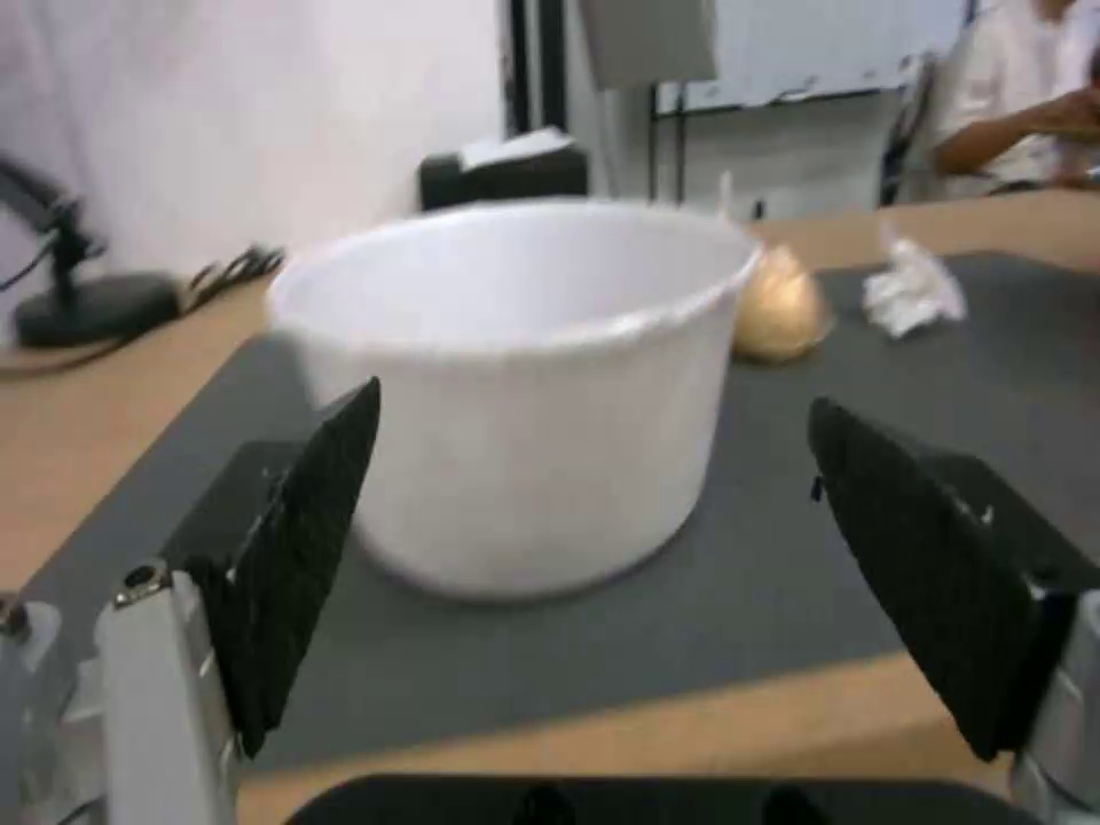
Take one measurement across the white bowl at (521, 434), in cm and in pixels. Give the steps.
True size: about 21.4 cm
Endpoints: (507, 201), (531, 595)
Size in the image = sqrt((531 - 507)^2 + (595 - 201)^2) = 395 px
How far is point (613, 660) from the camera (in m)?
0.223
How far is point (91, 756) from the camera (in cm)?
7.1
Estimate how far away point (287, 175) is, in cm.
73.4
